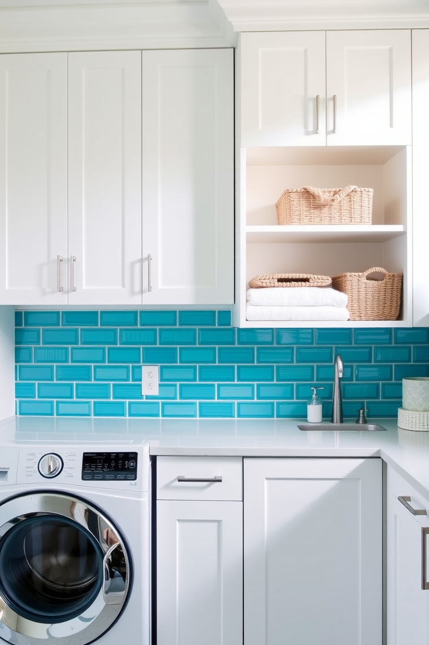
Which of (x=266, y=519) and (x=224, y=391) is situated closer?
(x=266, y=519)

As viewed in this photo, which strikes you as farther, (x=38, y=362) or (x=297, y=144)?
(x=38, y=362)

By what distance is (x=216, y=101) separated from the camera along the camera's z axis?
7.30ft

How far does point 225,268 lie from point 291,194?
0.37 meters

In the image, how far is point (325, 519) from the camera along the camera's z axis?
6.30 feet

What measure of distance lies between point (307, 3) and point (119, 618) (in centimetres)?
223

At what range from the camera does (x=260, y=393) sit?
2476mm

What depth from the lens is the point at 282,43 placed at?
2150 mm

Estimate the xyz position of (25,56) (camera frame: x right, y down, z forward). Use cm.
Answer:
(-73, -102, 226)

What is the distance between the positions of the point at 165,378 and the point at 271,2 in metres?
1.50

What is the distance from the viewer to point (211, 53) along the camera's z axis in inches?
87.7

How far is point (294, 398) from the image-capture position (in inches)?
97.4

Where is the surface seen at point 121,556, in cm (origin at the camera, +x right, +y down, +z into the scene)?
(-31, 78, 187)

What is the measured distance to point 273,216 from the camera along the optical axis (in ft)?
8.15

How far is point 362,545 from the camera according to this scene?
1.90m

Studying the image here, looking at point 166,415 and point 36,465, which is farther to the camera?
point 166,415

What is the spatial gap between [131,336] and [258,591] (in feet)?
3.83

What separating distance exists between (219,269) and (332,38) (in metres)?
0.93

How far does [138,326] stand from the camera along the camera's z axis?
2.52 meters

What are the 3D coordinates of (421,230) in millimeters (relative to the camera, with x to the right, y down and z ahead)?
(763, -336, 2130)

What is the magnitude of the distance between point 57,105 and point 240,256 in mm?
918
